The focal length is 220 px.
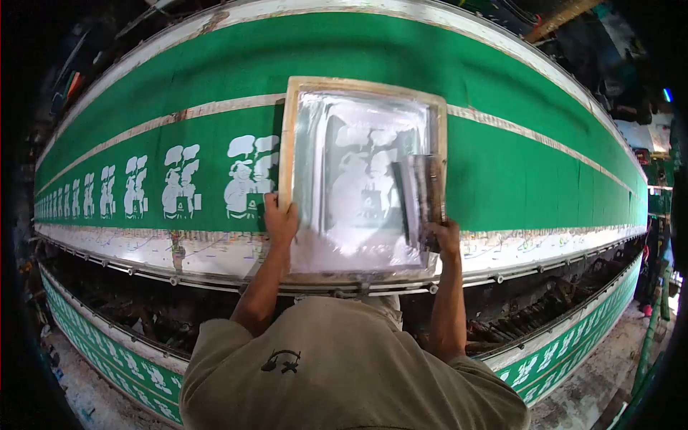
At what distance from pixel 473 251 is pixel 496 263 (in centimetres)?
13.8

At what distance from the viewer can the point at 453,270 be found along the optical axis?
0.465 m

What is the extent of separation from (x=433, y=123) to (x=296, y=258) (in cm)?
57.1

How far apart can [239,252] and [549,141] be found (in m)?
1.361

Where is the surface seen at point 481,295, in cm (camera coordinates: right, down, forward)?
(104.1, 59.9, 147.0)

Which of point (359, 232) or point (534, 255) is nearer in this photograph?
point (359, 232)

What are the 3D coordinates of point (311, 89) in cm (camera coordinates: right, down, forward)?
(-10.9, -35.6, 51.2)

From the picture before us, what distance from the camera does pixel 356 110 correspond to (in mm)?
553

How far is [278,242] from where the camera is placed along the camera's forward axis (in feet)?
1.565

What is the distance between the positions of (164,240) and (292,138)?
60.5 cm

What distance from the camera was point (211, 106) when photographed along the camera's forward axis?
0.563m

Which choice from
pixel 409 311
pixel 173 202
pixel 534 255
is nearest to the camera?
pixel 173 202

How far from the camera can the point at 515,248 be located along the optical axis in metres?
0.704

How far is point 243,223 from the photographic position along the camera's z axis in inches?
24.22

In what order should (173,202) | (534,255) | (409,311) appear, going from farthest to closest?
(409,311), (534,255), (173,202)

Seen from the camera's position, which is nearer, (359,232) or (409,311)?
(359,232)

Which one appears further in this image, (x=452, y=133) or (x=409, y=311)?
(x=409, y=311)

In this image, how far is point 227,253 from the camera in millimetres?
615

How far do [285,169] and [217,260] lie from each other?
1.262 ft

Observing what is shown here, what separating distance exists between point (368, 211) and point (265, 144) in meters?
0.369

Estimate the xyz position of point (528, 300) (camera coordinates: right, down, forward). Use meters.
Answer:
(1.765, 0.792, 1.568)

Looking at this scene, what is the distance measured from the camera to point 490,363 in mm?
785

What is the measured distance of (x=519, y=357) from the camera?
78.5cm
